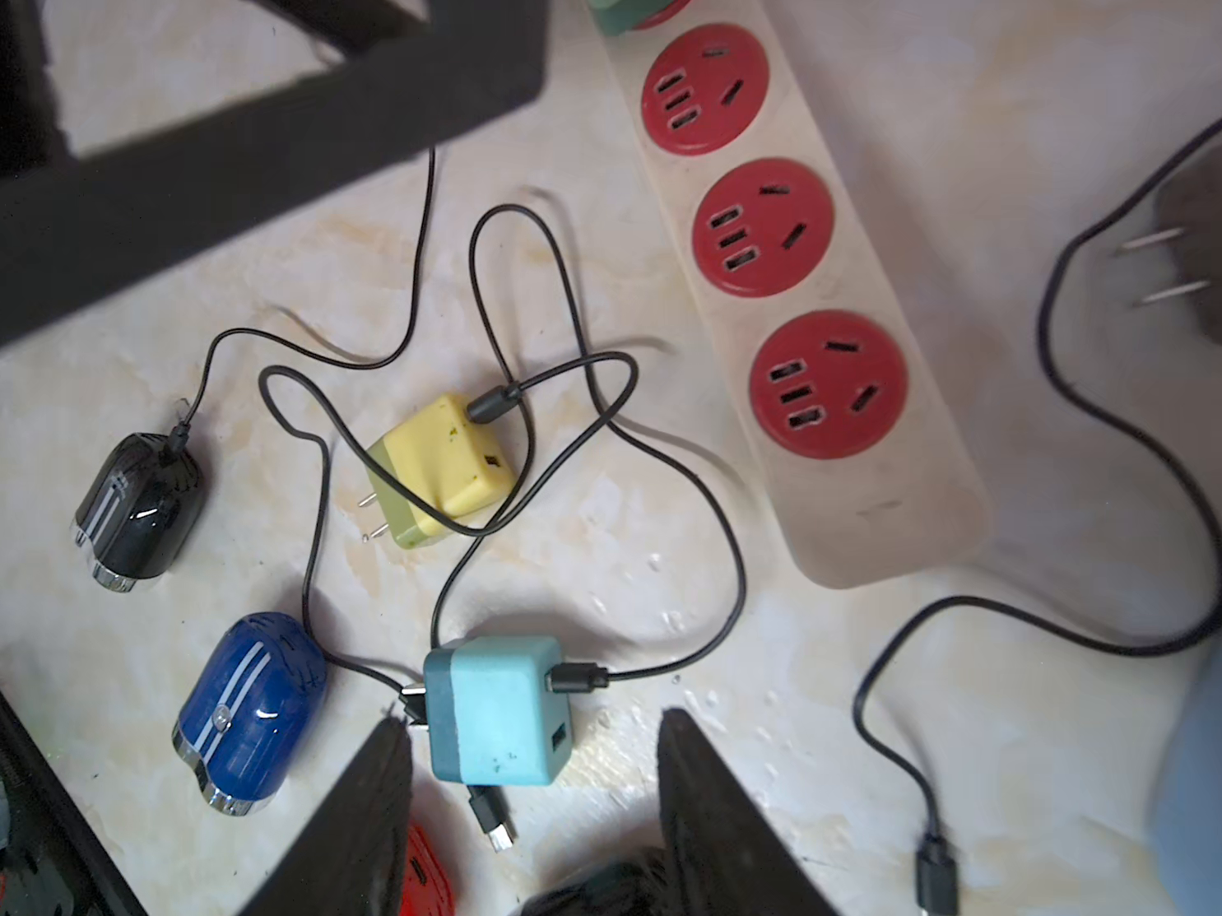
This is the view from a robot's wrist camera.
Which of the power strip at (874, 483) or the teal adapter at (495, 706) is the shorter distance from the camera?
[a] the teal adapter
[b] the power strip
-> b
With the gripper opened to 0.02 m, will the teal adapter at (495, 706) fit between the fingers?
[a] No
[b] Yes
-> a
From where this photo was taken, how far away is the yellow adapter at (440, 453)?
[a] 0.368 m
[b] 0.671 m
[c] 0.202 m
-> c
